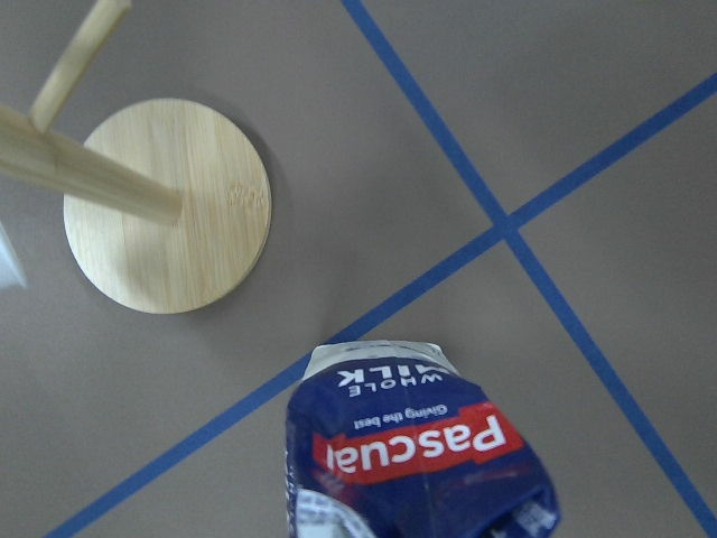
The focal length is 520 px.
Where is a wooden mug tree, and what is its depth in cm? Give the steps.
Location: (165, 187)
Edges: (66, 230), (208, 108)
Apparent size = sqrt((208 - 66)**2 + (230 - 108)**2) = 187 px
Physical size ~ 11.4 cm
Depth = focal length * physical size / apparent size = 520 * 11.4 / 187 = 31.7 cm
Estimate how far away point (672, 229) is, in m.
0.310
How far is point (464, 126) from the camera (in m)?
0.318
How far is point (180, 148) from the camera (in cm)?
31.4
